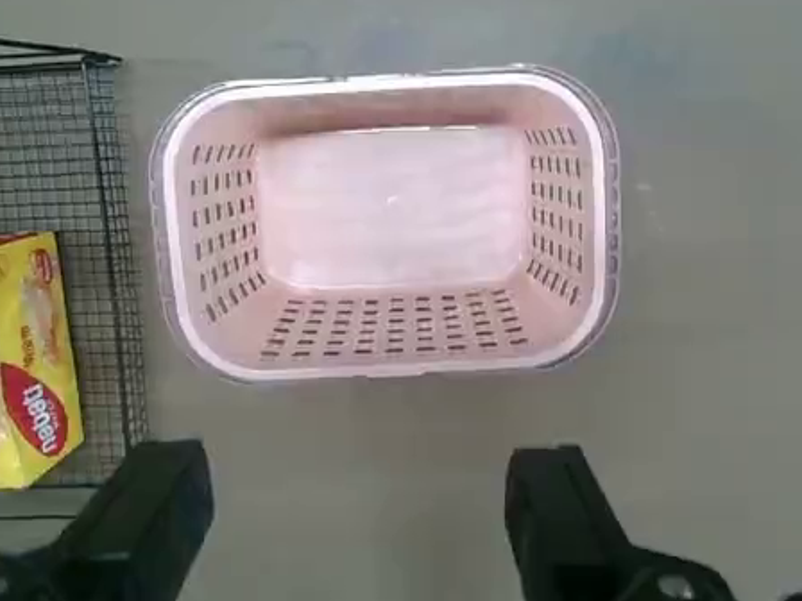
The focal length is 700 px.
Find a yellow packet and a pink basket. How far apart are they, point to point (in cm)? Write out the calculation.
Yellow packet: at (20, 378), depth ≈ 56.3 cm
Pink basket: at (385, 330), depth ≈ 53.6 cm
Difference across the image ≈ 30.3 cm
Depth difference = 56.3 - 53.6 = 2.7 cm
Straight-line distance = √(difference across the image² + depth difference²) = √(30.3² + 2.7²) = 30.4 cm
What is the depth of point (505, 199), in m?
0.608
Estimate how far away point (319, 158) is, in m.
0.604
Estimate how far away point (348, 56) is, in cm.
59.6
